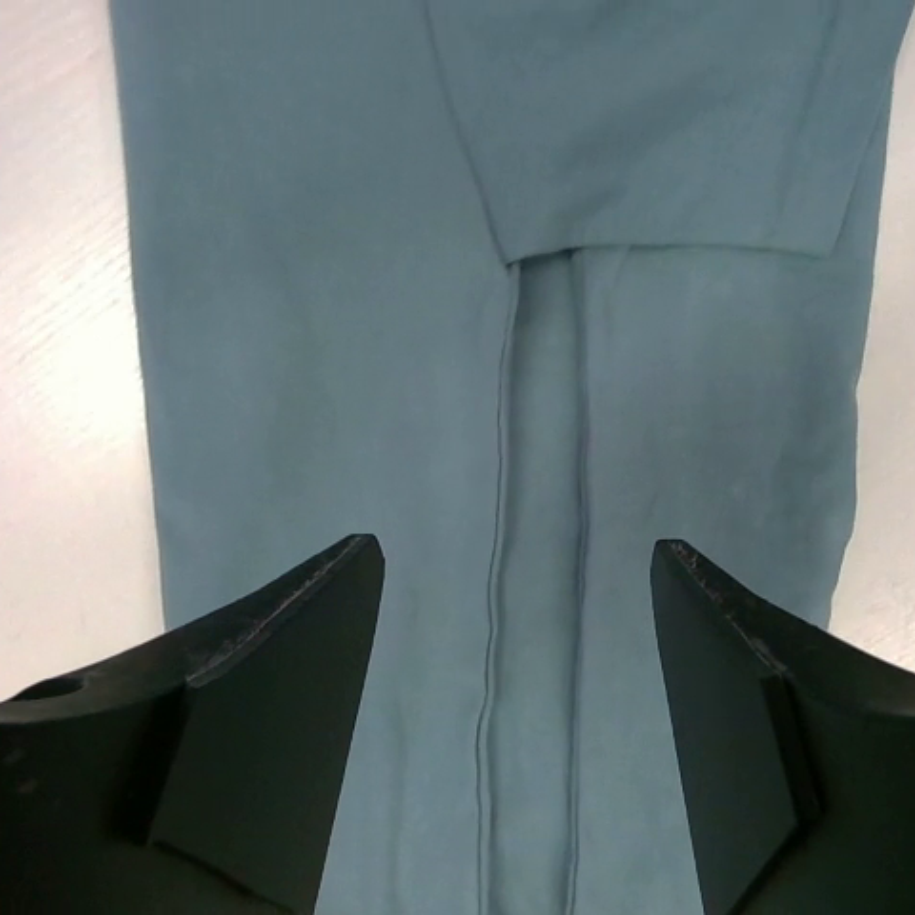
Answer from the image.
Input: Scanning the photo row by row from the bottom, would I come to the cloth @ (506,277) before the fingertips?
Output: No.
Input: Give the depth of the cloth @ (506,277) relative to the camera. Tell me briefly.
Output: The camera sees the cloth @ (506,277) at a depth of 10.0 in.
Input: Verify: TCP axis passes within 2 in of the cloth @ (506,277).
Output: yes
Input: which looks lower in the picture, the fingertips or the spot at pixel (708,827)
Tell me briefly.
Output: In the picture, the spot at pixel (708,827) appears lower than the fingertips.
